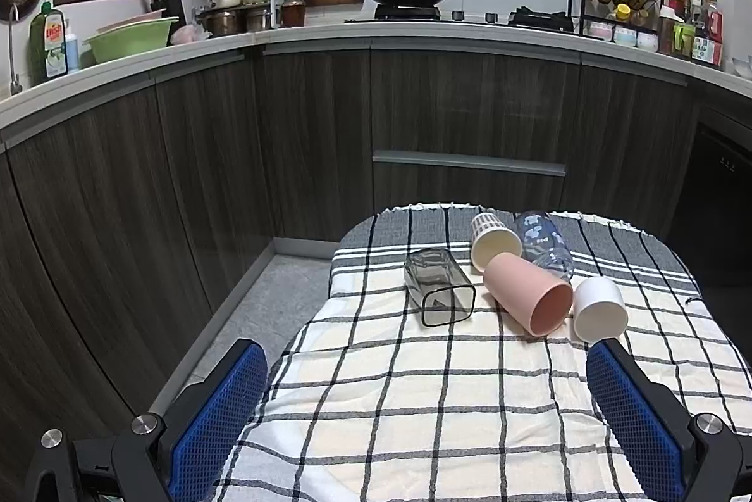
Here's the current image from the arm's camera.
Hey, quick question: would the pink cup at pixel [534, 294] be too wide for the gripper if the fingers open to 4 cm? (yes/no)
yes
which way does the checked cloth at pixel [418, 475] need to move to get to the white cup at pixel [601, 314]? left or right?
right
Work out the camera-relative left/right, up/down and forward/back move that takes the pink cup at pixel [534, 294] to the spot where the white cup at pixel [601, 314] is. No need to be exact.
8 cm to the right, 3 cm down and 1 cm back
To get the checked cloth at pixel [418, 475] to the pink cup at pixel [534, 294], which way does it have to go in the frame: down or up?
up
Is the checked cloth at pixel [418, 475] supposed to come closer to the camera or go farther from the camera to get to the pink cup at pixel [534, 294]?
farther
